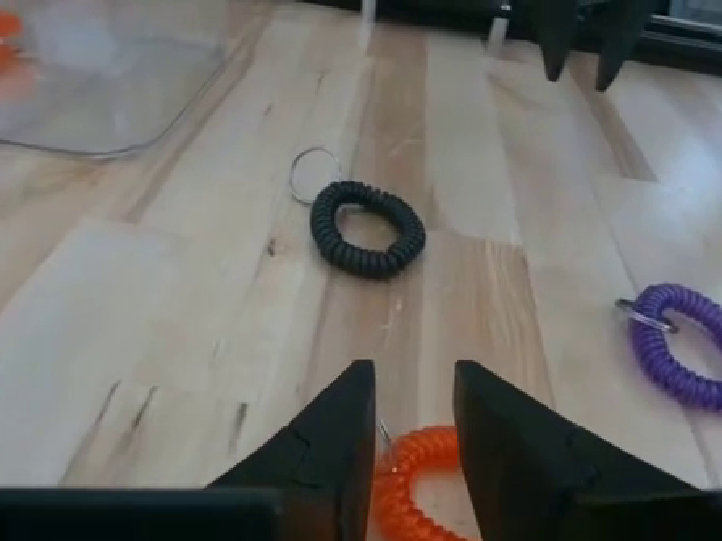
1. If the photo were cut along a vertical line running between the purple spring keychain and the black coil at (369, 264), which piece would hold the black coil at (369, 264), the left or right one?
left
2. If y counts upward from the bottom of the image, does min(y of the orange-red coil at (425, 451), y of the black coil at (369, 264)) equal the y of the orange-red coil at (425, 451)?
yes
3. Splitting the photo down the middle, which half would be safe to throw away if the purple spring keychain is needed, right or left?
left
